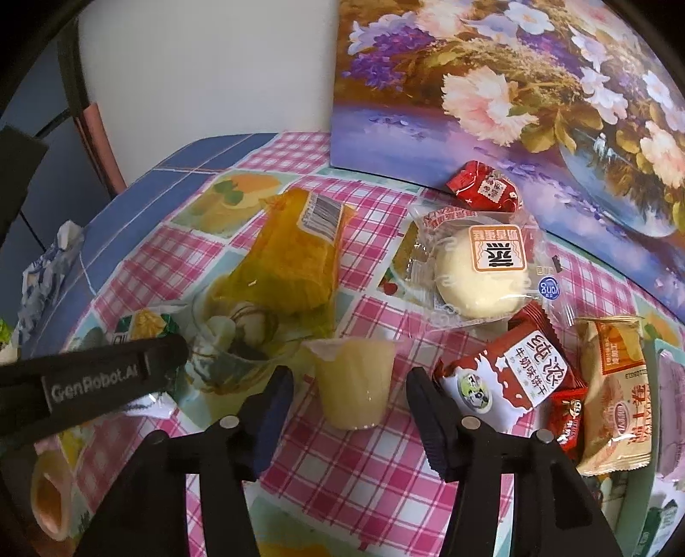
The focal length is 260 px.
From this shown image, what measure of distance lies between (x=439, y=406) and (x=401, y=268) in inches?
4.25

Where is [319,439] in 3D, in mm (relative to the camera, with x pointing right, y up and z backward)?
(-13, -66, -114)

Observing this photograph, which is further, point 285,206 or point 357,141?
point 357,141

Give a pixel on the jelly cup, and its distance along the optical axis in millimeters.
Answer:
[353, 384], 103 millimeters

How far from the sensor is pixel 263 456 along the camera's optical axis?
68 millimetres

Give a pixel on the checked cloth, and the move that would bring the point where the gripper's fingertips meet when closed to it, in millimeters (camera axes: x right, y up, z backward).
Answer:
(368, 463), offset (9, -39, 24)

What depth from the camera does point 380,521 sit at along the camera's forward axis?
8.8 centimetres

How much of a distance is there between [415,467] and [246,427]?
0.080m

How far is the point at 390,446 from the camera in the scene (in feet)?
0.359

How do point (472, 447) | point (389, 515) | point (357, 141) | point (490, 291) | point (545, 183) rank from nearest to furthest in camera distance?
1. point (472, 447)
2. point (389, 515)
3. point (490, 291)
4. point (545, 183)
5. point (357, 141)

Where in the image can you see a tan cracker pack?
(617, 394)

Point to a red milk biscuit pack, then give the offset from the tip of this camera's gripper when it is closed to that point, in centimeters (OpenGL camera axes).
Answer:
[510,377], offset (7.2, 0.2, 3.1)

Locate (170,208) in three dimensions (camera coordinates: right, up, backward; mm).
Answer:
(-222, 117, -260)

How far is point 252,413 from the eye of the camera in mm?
77

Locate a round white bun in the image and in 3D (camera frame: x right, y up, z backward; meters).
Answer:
(482, 274), at (0.069, 0.014, -0.122)

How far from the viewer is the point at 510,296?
11.8 centimetres

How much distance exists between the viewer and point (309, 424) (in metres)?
0.118

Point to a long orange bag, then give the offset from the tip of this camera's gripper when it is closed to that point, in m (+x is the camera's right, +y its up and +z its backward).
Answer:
[296, 262], offset (-0.026, 0.056, 0.002)

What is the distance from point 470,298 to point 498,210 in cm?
8.3

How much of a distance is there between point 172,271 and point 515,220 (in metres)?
0.256

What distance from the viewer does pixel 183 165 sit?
355 millimetres

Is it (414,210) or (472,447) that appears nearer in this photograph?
(472,447)

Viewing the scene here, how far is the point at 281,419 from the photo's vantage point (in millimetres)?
91
